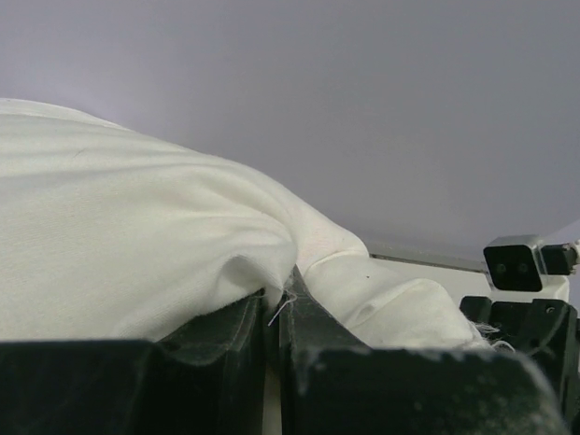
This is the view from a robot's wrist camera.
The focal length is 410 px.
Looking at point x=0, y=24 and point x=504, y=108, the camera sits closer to point x=0, y=24.
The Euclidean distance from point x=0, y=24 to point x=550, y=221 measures eighty-nine centimetres.
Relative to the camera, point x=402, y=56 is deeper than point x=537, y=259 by ten centimetres.
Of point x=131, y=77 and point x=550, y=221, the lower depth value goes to point x=131, y=77.
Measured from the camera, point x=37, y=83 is thirty-eight centimetres away.
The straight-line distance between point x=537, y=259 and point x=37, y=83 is forty-seven centimetres.
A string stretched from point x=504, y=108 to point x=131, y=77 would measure forty-three centimetres.
